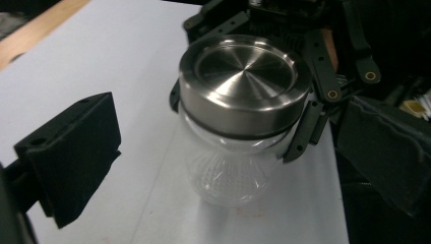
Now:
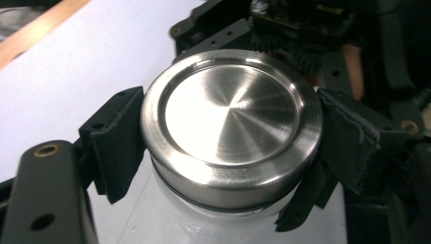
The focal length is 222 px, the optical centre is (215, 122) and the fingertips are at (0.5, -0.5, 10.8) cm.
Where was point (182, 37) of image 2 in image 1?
[193, 29]
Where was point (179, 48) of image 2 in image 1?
[190, 38]
